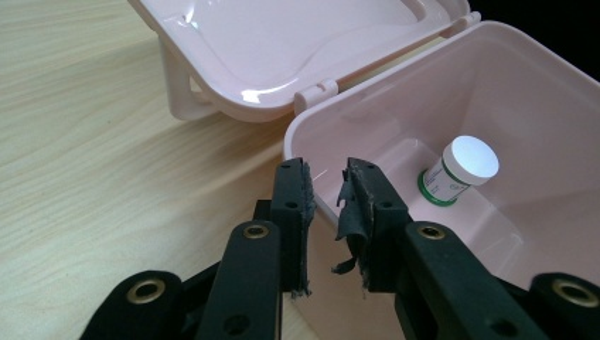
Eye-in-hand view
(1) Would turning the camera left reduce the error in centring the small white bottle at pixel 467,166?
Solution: no
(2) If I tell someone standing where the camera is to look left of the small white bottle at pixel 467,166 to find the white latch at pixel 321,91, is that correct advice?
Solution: yes
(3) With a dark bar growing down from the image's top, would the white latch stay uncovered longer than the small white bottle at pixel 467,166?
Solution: no
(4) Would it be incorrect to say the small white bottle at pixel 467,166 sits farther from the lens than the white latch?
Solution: no
